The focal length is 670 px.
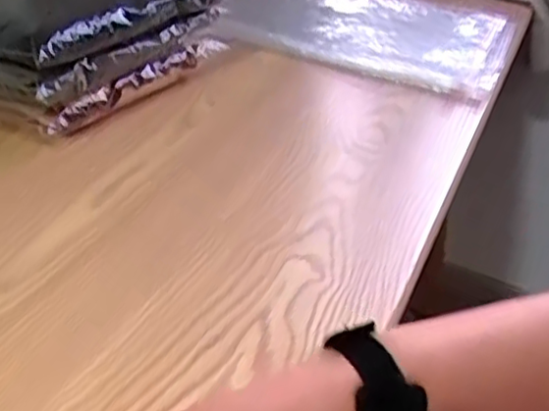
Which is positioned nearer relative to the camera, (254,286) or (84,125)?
(254,286)

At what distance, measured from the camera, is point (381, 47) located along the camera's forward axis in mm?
938

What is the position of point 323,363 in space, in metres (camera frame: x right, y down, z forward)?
(0.025, 0.081, 0.346)

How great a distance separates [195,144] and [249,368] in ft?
0.996

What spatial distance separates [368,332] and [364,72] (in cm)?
58.4

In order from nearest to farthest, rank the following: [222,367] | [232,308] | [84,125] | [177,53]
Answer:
[222,367], [232,308], [84,125], [177,53]

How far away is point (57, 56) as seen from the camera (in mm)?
595

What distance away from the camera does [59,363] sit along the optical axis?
48.9 centimetres

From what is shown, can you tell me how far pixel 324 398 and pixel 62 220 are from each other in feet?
1.107

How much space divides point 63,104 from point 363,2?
576 mm

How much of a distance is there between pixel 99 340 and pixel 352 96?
1.486 ft

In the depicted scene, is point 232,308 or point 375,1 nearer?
point 232,308

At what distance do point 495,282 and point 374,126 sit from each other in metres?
1.104

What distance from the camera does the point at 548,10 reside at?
4.215 ft

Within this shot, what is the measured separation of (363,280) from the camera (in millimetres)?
532

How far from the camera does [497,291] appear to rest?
177.4 centimetres

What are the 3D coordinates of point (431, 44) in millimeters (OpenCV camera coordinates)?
(217, -223, 937)

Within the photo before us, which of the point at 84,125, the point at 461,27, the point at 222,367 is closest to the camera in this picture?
the point at 222,367

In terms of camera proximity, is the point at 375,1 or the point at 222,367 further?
the point at 375,1

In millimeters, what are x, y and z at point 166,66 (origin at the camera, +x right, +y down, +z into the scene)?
(-124, -161, 769)

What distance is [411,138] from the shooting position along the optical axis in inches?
31.08

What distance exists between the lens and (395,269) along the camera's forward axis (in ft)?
1.805

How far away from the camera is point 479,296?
5.839 ft
